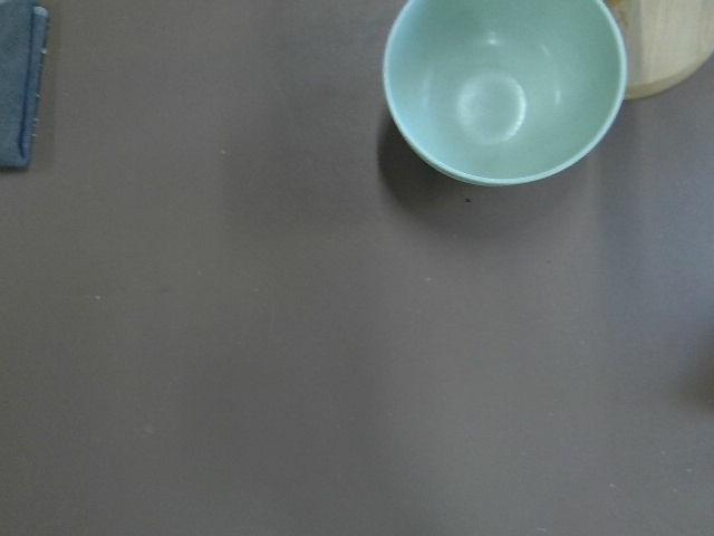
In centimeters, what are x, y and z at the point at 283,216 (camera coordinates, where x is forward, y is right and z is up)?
(34.6, -5.0, 3.4)

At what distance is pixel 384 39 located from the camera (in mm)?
353

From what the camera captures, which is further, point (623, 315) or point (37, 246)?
point (37, 246)

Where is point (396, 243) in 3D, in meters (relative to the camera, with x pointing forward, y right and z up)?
(0.340, 0.025, 0.015)

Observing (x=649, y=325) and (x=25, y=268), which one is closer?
(x=649, y=325)

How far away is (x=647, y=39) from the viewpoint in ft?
1.087

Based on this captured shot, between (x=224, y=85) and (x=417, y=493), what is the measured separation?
0.983 ft

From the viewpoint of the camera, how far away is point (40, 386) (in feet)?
1.136

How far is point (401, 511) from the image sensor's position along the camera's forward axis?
32.5cm

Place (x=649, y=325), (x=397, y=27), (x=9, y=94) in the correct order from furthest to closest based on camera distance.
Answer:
1. (x=9, y=94)
2. (x=649, y=325)
3. (x=397, y=27)

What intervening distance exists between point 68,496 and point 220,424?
0.365 feet

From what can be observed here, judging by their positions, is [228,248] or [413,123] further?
[228,248]

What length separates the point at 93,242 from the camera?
353 millimetres

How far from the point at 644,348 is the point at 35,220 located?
414 mm

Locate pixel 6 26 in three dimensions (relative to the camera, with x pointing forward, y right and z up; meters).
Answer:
(0.360, -0.248, 0.169)

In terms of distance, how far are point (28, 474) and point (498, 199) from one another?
1.181 ft

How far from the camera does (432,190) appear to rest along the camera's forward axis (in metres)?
0.341

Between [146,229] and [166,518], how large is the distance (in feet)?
0.624

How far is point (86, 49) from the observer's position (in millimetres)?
366

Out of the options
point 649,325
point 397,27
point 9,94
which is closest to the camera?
point 397,27

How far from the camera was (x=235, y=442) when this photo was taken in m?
0.335

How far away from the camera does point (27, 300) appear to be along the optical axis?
353 millimetres

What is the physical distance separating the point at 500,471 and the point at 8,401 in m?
0.328
